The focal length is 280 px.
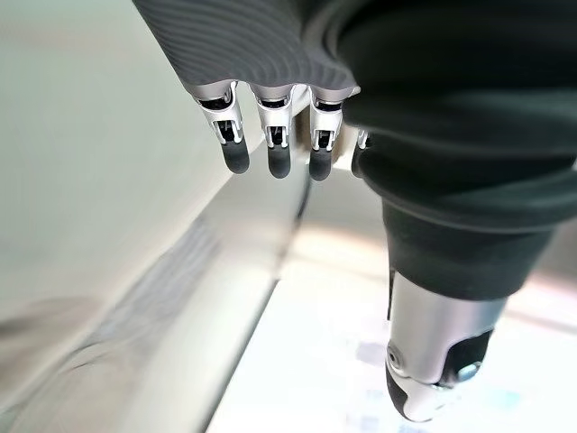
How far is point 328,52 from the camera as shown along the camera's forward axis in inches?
2.59

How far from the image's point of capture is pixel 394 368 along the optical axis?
8.7cm

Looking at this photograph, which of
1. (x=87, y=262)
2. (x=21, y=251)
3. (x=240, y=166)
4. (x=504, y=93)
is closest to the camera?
(x=504, y=93)

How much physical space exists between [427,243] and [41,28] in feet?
0.936

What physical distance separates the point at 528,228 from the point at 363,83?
0.044m

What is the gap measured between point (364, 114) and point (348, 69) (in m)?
0.014

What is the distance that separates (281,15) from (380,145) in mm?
37

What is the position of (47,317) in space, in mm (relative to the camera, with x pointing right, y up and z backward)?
(-278, -95, -317)

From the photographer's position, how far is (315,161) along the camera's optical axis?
0.602 feet

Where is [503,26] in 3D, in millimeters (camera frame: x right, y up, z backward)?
(31, 31, -42)

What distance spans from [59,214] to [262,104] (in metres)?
0.247

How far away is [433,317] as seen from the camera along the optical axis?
0.234ft

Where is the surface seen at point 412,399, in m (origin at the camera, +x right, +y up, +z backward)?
(0.036, -0.050, -0.086)

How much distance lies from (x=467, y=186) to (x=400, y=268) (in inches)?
1.04

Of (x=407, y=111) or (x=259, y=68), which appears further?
(x=259, y=68)

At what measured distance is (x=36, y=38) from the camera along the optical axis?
19.4cm

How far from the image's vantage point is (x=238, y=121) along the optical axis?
0.474 feet

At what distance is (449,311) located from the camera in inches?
2.70

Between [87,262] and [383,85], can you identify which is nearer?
[383,85]

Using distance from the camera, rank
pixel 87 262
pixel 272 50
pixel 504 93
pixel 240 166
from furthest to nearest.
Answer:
pixel 87 262 > pixel 240 166 > pixel 272 50 > pixel 504 93

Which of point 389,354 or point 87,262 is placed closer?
point 389,354

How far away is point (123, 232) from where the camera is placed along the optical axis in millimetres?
356

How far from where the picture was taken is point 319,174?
192mm
